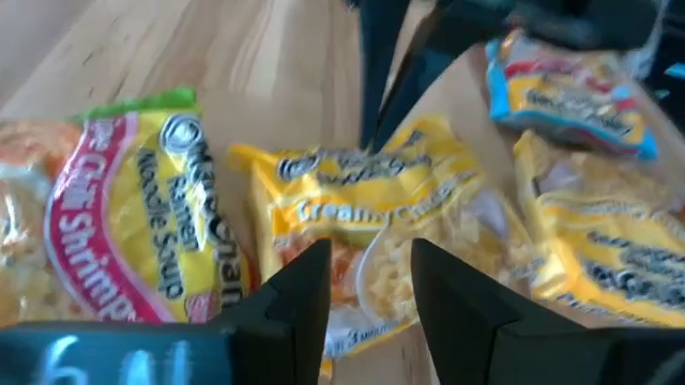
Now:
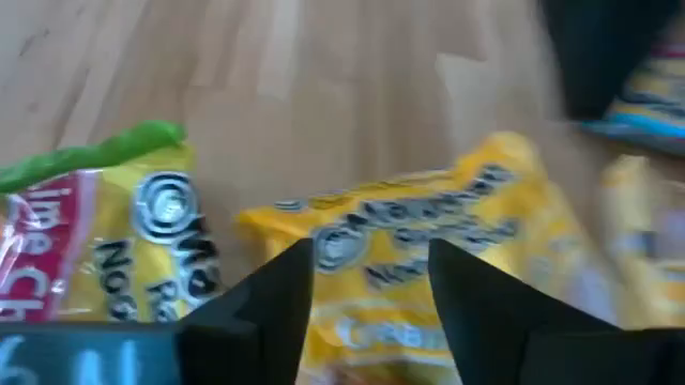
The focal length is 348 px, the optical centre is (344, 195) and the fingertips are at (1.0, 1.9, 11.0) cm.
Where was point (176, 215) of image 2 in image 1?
[187, 138]
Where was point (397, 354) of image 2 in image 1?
[335, 224]
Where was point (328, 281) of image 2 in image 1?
[289, 184]
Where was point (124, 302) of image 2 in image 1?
[152, 186]
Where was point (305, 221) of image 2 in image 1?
[278, 155]
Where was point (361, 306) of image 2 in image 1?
[311, 196]
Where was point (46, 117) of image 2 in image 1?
[100, 99]
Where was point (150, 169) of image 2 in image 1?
[173, 113]
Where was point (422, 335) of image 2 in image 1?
[352, 212]
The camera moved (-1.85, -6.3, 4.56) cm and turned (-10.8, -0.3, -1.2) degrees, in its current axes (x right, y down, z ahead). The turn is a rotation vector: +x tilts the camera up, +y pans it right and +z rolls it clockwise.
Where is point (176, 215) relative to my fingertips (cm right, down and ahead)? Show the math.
In image 1: (187, 138)
Lens distortion: small
With the camera's turn undone = (187, 138) rotated by (10.8, 0.3, 1.2) degrees = (183, 64)
Shift in y = 64 − 215 = -151 px
Pixels from centre = 64 − 195 = -131 px
Depth = (focal length × move down − pixels from centre × move ahead) ÷ shift = (348 × (-6.3) − (-131) × 4.56) ÷ (-151) = (-2192.4 − (-597.36)) ÷ (-151) = -1595.04 ÷ (-151) = 10.6 cm
Right of the camera = (x − centre x) × depth ÷ focal length = (176 − 344) × 10.6 ÷ 348 = -5.1 cm
Down from the camera = (y − centre y) × depth ÷ focal length = (215 − 195) × 10.6 ÷ 348 = 0.6 cm
Offset = (right, down, depth) − fingertips = (-5.1, 0.6, 10.6) − (1.0, 1.9, 11.0) = (-6.1, -1.3, -0.4) cm
If I closed now, would that point be between the fingertips? no
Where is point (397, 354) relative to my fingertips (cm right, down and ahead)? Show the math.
In image 1: (335, 224)
Lens distortion: small
With the camera's turn undone = (335, 224) rotated by (10.8, 0.3, 1.2) degrees = (337, 158)
Shift in y = 158 − 354 = -196 px
Pixels from centre = 158 − 195 = -37 px
Depth = (focal length × move down − pixels from centre × move ahead) ÷ shift = (348 × (-6.3) − (-37) × 4.56) ÷ (-196) = (-2192.4 − (-168.72)) ÷ (-196) = -2023.68 ÷ (-196) = 10.3 cm
Right of the camera = (x − centre x) × depth ÷ focal length = (397 − 344) × 10.3 ÷ 348 = 1.6 cm
Down from the camera = (y − centre y) × depth ÷ focal length = (354 − 195) × 10.3 ÷ 348 = 4.7 cm
Offset = (right, down, depth) − fingertips = (1.6, 4.7, 10.3) − (1.0, 1.9, 11.0) = (0.6, 2.8, -0.7) cm
If I closed now, would that point be between the fingertips? no
